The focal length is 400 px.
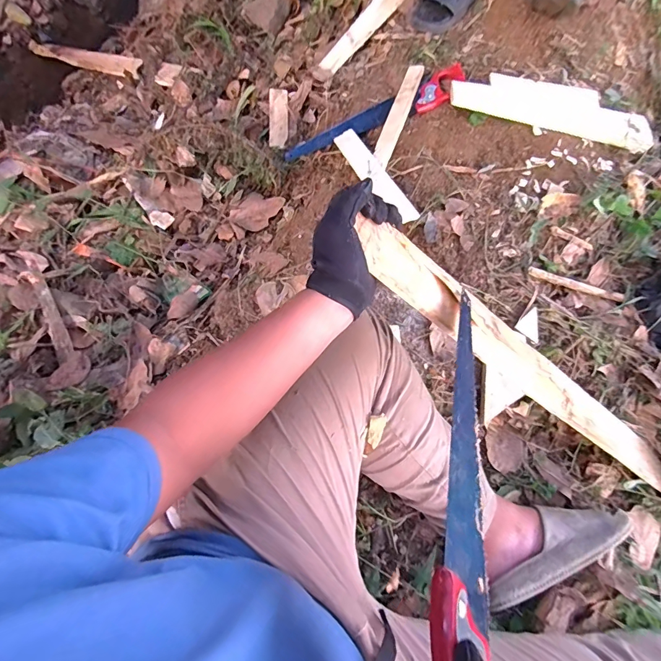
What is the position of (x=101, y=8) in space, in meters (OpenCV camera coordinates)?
(-1.103, -1.547, 1.924)

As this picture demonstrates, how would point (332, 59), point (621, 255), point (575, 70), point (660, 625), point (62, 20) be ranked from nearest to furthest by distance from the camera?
point (660, 625), point (621, 255), point (575, 70), point (332, 59), point (62, 20)

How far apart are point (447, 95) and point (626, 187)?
464 mm

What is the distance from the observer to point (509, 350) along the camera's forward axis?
22.34 inches

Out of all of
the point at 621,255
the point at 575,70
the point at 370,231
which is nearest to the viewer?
the point at 370,231

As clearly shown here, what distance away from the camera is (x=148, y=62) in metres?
1.315

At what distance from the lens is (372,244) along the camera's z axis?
453mm

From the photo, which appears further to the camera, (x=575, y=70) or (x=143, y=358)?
(x=575, y=70)

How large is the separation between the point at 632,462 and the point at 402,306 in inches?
18.85

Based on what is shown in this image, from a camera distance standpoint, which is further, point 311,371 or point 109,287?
point 109,287

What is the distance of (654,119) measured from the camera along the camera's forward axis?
1.206m

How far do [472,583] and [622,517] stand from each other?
0.476 m

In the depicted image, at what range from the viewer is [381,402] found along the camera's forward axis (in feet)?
1.808

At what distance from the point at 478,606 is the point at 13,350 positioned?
3.079ft

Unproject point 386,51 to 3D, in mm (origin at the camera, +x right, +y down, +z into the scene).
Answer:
(157, -780, 1118)

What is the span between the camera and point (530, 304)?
824 mm

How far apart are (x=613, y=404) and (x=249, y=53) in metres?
1.427

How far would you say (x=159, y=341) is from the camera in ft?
2.650

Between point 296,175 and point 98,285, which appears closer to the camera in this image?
point 98,285

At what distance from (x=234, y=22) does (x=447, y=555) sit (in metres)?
1.818

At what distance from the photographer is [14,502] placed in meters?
0.229

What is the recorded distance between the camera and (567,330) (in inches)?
32.11

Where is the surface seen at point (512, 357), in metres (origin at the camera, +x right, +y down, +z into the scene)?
(0.258, 0.038, 0.568)
